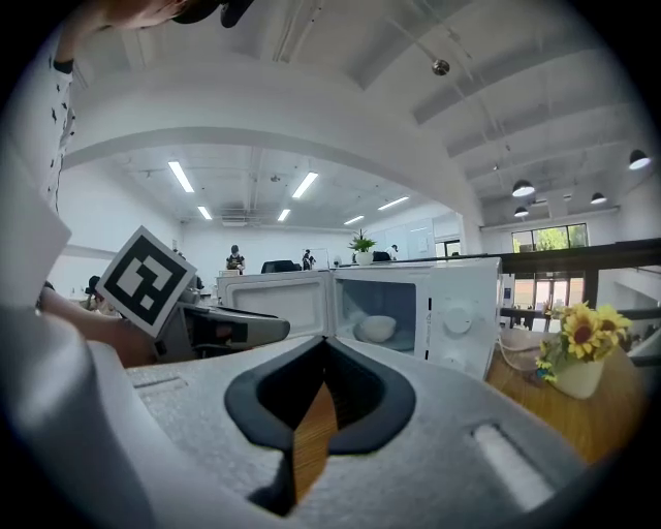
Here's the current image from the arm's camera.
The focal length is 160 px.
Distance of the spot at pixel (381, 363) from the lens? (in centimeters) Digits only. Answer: 6.9
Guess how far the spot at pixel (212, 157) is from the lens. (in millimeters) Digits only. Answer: 2349
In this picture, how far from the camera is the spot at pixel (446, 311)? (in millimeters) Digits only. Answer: 188
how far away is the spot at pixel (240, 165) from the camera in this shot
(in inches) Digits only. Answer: 111.9
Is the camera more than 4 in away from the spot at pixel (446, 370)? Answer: No.
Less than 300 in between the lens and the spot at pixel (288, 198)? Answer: Yes.
